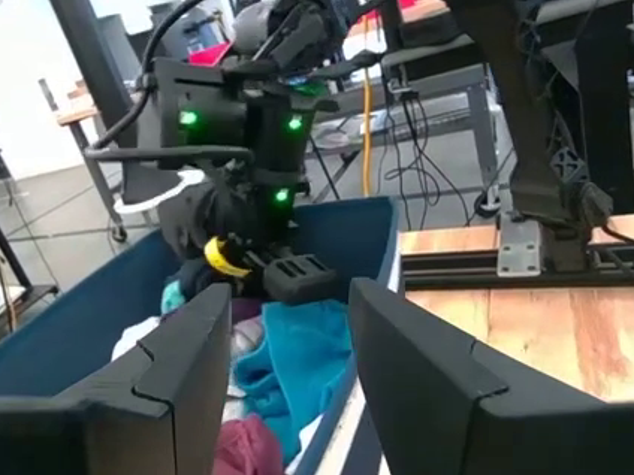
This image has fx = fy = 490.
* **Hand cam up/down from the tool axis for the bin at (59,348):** Down.
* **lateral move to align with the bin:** 179 mm to the left.
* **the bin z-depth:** 417 mm.
